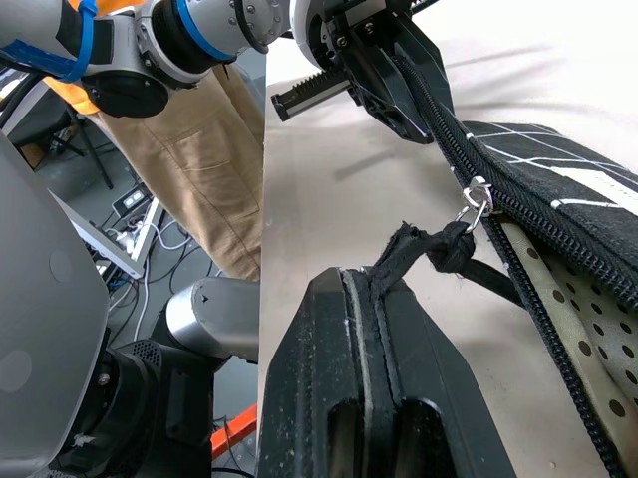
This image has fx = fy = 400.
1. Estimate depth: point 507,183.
Point 507,183 appears at a camera distance of 0.104 metres.
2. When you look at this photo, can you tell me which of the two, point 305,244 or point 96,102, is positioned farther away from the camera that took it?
Of point 305,244 and point 96,102, the camera is farther from point 96,102.
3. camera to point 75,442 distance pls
Point 75,442 is at a depth of 0.265 metres.
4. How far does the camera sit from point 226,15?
Measured from the camera, point 226,15 is 0.272 metres away.
